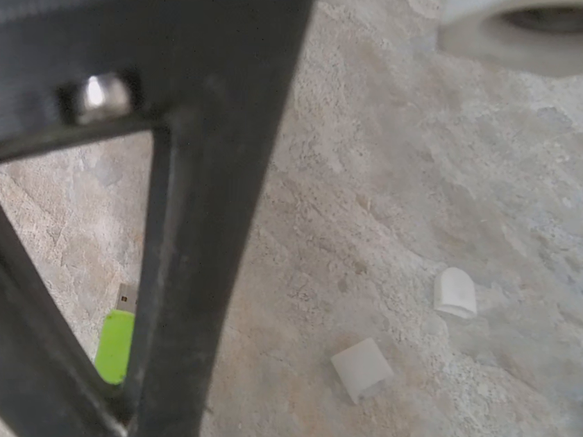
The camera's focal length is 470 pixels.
Query: Find out if the surface at (397, 219) is farther than 100 millimeters from the camera
Result: yes
Query: Find the distance between the surface at (397, 219) and the surface at (328, 281). Use millimeters. Leave out the unit.
Result: 53
Query: Which is nearer to us in this shot, the surface at (439, 331) or the surface at (516, 251)?
Result: surface at (439, 331)
Query: How far is the surface at (80, 210) from me, looking through this camera (millimeters)? Leave out the unit.
Result: 199
Query: Judging from the image, how far is the surface at (556, 379) from the surface at (316, 429) (millimeters)? Leave out the unit.
Result: 117
Query: In the actual world, the surface at (439, 331) is how far from the surface at (80, 210) (millimeters)? Leave out the unit.
Result: 172
Query: Of the surface at (316, 429) and the surface at (556, 379), which is a longer way from the camera?
Result: surface at (556, 379)
